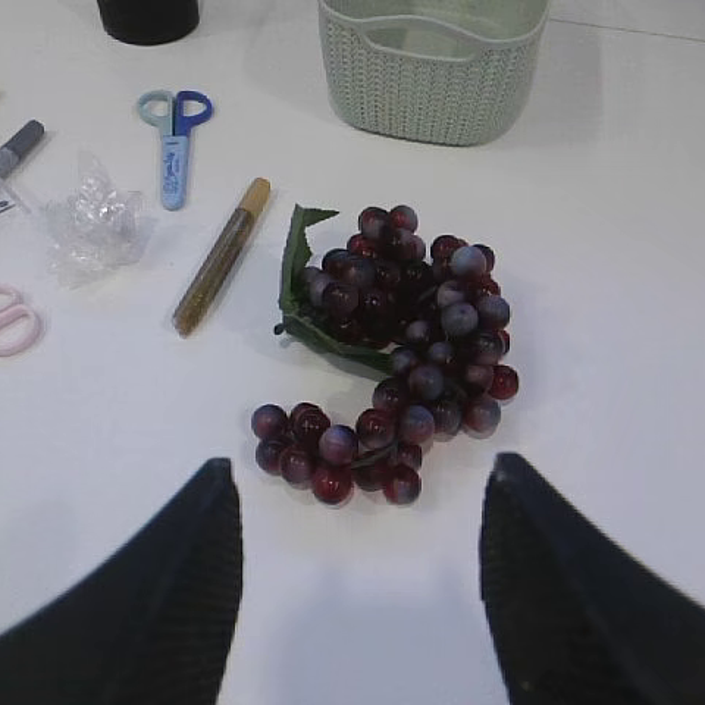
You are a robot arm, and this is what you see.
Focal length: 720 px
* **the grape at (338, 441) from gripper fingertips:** 8.4 in
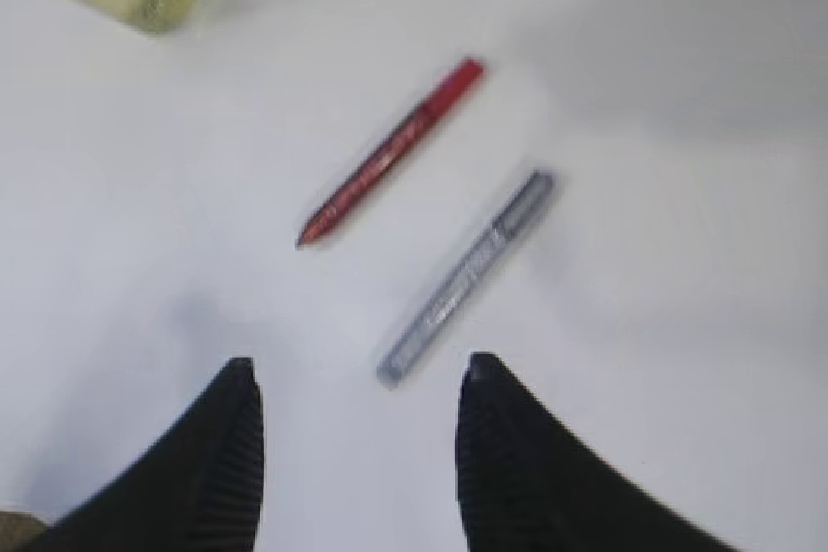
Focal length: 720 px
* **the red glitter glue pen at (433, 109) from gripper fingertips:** 9.9 in
